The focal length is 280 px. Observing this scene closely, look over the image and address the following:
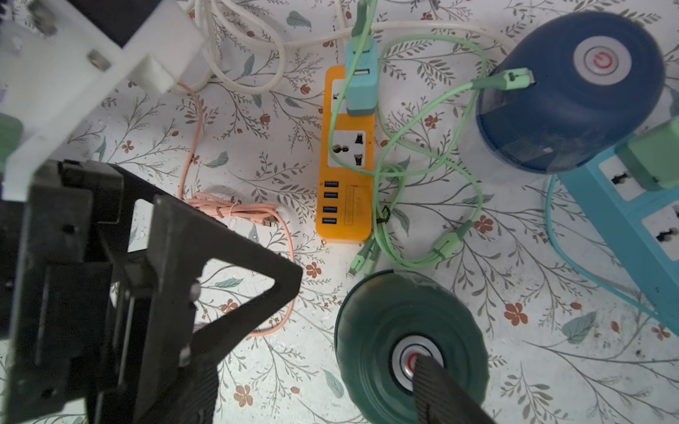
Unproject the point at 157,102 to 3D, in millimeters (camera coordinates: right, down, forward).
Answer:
(-214, -119, 313)

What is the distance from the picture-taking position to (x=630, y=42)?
189 millimetres

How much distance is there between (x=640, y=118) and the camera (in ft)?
0.605

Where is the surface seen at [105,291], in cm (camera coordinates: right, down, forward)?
(-7.8, 2.5, 8.7)

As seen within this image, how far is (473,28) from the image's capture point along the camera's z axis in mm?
312

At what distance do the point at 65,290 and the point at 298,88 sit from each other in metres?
0.278

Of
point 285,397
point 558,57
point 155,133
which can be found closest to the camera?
point 558,57

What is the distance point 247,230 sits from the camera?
282 mm

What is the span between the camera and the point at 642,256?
249 millimetres

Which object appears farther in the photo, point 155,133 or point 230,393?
point 155,133

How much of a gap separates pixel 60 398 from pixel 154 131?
294 millimetres

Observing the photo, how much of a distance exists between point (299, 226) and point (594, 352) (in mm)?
271

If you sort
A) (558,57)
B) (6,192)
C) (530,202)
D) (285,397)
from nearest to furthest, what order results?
(6,192) → (558,57) → (285,397) → (530,202)

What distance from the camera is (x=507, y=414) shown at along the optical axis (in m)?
0.247

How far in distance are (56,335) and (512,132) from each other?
0.855 feet

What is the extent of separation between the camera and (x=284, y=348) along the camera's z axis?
260 mm

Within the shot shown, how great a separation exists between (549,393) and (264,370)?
24.3 centimetres

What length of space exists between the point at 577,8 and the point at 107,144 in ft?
1.740

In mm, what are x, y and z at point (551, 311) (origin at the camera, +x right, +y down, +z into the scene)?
(181, 80, 261)

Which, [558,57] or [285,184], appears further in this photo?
[285,184]

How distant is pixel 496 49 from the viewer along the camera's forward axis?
31.1cm

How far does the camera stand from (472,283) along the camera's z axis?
267mm
